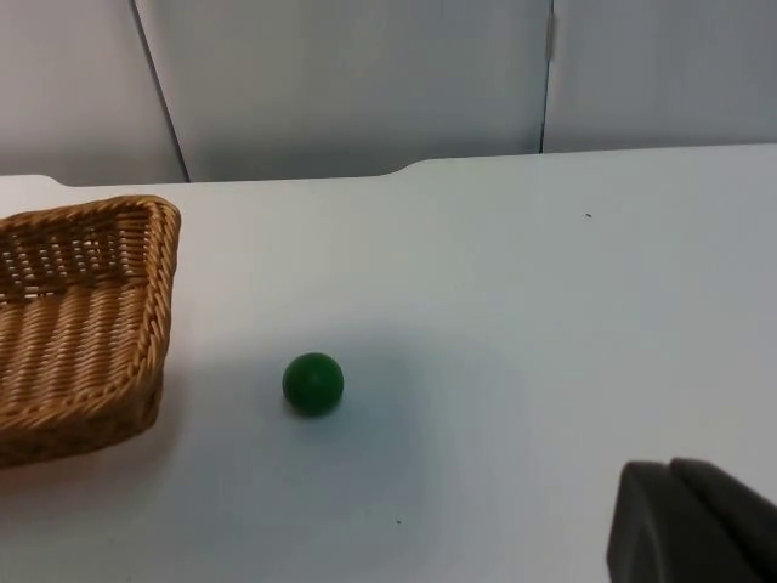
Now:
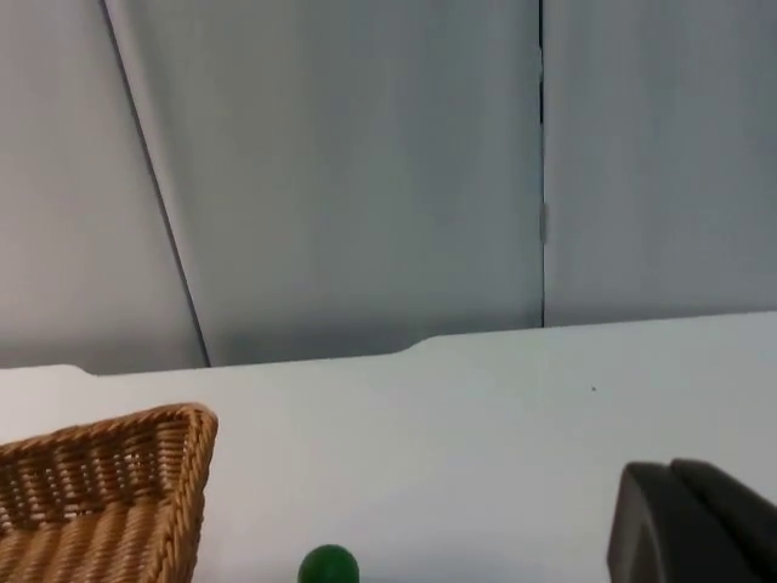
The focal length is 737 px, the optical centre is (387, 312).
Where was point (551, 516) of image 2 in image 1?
[536, 337]
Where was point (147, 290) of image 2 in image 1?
[120, 96]
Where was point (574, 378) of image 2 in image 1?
[570, 205]
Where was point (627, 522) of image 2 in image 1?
on the gripper
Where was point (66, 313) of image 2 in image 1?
[34, 119]
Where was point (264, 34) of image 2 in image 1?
out of view
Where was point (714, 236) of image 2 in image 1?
[730, 58]
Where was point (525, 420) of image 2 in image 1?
[515, 246]
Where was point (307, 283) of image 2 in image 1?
[293, 95]
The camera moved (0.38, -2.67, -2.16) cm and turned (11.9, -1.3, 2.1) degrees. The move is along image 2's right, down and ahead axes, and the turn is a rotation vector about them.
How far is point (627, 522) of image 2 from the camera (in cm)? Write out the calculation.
Match in image 1: it moves with the camera, so can't triangulate
Estimated depth ≈ 11.5 cm
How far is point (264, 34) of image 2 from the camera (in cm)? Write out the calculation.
Match in image 1: out of view, so can't triangulate
Estimated depth ≈ 72.0 cm
